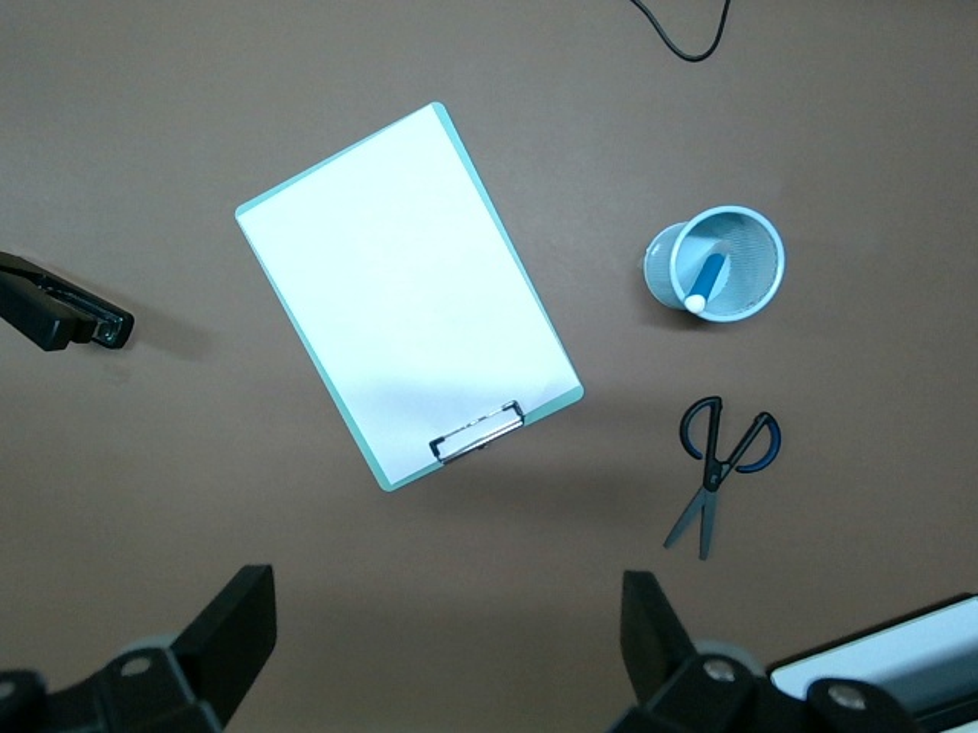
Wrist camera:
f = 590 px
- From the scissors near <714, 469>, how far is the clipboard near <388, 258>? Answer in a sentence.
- Taking depth into account, the scissors near <714, 469> and the clipboard near <388, 258> are 37.3 centimeters apart.
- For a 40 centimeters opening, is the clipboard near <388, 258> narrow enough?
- Yes
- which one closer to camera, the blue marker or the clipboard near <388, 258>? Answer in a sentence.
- For the blue marker versus the clipboard near <388, 258>, closer to the camera is the blue marker.
